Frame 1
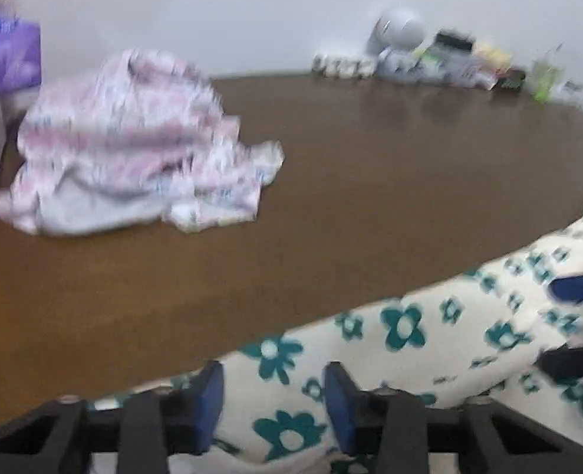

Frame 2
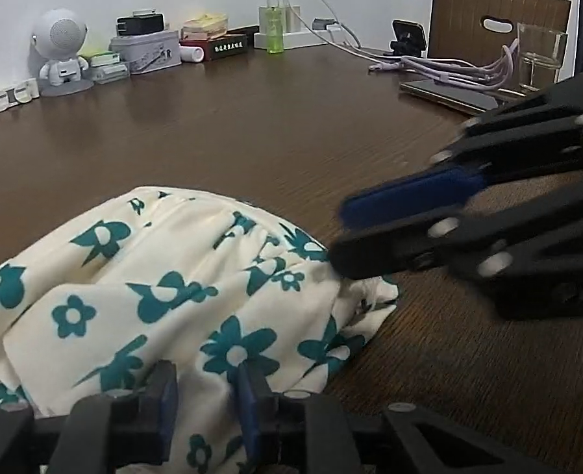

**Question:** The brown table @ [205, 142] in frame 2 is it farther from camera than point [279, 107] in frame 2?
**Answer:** no

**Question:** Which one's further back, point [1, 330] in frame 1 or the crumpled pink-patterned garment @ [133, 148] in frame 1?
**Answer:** the crumpled pink-patterned garment @ [133, 148] in frame 1

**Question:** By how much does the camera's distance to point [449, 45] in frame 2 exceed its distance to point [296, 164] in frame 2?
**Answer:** approximately 825 millimeters

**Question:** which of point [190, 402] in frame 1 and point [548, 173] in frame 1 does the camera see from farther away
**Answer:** point [548, 173] in frame 1

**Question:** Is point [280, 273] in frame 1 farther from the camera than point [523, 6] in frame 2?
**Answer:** no

